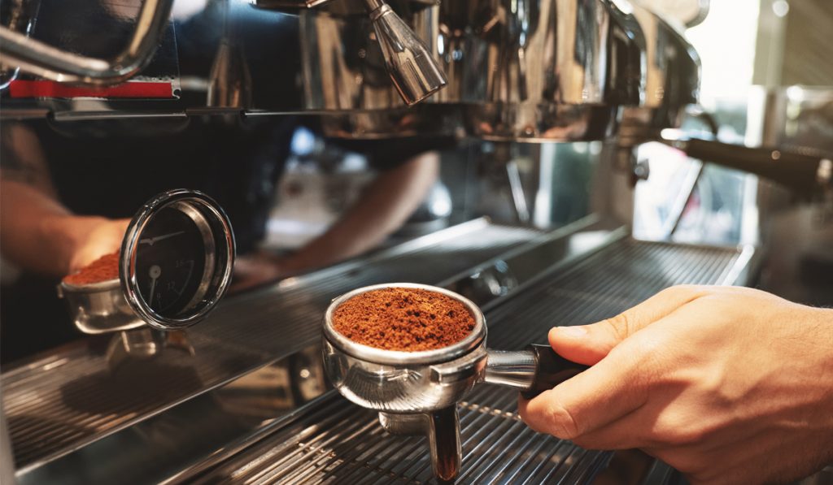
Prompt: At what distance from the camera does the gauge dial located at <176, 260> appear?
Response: 373 millimetres

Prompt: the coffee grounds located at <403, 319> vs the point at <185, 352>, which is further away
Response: the point at <185, 352>

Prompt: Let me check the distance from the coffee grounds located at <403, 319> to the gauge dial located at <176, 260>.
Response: 125 millimetres

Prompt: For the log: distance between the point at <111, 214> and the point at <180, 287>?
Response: 66 millimetres

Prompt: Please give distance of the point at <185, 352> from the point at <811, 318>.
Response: 301 millimetres

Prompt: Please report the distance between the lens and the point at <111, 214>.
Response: 409 millimetres

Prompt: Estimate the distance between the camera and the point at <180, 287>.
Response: 377 millimetres

